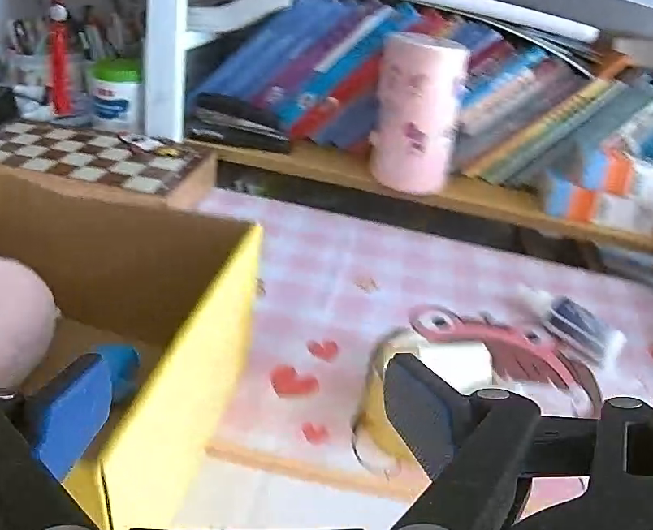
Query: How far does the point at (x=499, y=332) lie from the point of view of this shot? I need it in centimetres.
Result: 51 cm
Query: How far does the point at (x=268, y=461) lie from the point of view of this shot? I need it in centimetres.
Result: 36 cm
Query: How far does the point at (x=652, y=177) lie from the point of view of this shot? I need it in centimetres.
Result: 61 cm
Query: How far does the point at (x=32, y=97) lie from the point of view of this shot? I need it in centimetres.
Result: 81 cm
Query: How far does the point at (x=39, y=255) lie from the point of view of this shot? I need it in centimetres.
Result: 41 cm
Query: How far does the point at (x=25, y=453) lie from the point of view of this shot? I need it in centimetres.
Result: 7 cm
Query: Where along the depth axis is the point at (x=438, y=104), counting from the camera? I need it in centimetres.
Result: 60 cm
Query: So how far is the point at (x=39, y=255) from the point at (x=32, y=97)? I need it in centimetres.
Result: 52 cm
